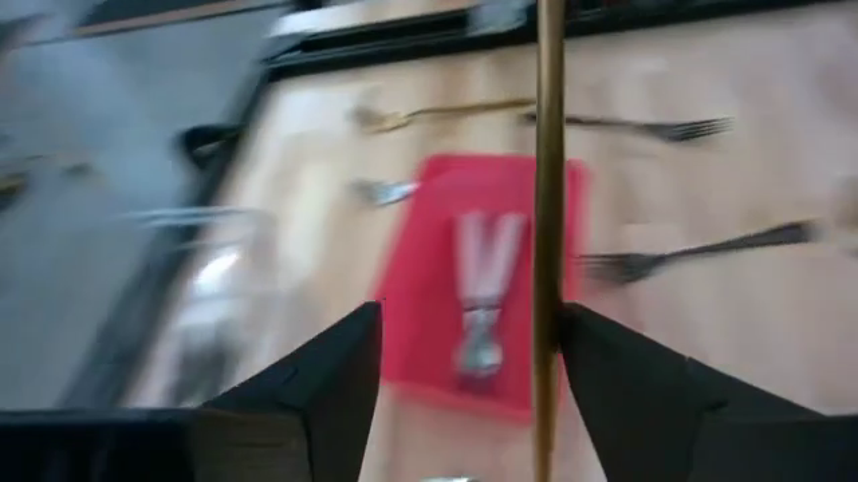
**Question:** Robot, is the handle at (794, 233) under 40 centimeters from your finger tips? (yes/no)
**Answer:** yes

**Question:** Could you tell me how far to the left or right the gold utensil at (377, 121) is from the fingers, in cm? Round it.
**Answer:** left 7 centimeters

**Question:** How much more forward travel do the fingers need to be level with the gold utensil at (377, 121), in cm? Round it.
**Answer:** 42 centimeters

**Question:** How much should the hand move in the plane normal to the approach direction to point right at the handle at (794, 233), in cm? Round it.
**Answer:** right 26 centimeters; down 5 centimeters

